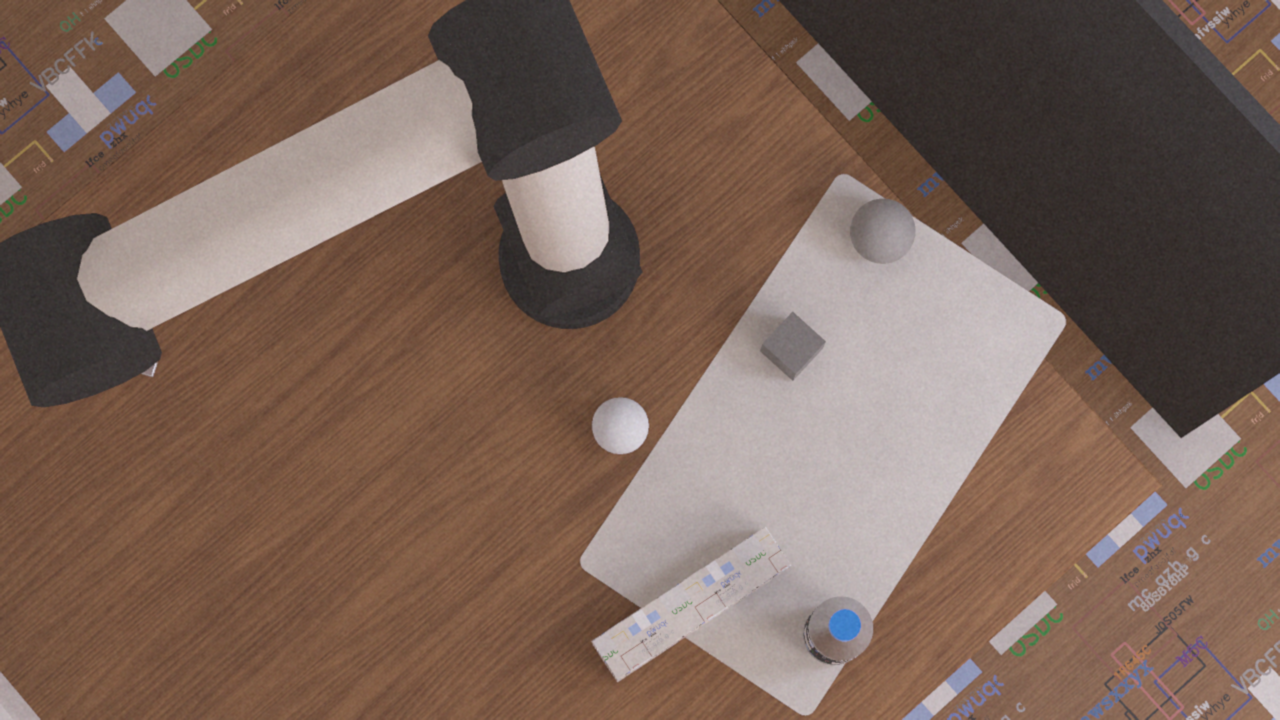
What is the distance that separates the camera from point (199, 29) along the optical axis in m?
3.80

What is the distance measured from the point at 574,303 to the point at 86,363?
2.314 feet

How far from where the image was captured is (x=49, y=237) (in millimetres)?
2134

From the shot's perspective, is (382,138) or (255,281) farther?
(255,281)

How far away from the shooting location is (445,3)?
112.82 inches

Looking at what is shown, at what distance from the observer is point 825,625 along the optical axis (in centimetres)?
263.7

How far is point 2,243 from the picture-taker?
7.013 ft

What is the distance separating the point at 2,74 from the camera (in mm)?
3791

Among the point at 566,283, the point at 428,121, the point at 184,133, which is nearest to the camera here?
the point at 428,121

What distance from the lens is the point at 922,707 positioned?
3660 millimetres

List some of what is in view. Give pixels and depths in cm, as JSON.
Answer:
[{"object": "bottle", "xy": [837, 630], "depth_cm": 261.4}, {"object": "ball", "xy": [620, 425], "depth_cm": 273.8}]

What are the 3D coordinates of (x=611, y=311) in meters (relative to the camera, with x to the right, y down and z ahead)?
(-0.029, -0.049, 2.787)

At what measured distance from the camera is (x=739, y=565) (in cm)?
273.3

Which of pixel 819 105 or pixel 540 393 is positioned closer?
pixel 540 393

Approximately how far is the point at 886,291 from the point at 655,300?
23.7 cm

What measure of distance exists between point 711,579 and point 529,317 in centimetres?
33.0

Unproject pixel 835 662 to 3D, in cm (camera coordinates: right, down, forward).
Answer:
(19.2, 29.8, 270.2)

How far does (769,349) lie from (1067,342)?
1.08 m
